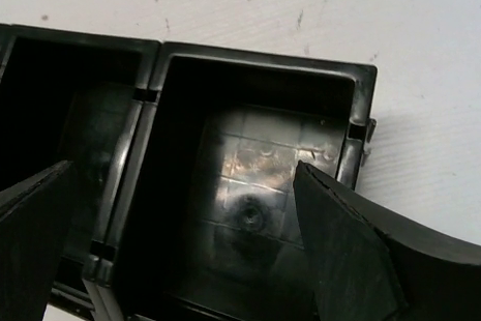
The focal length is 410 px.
Q1. Distance from the end of the fingers to the black tray at pixel (x=203, y=279), please. Roughly is fine.
A1. 151 millimeters.

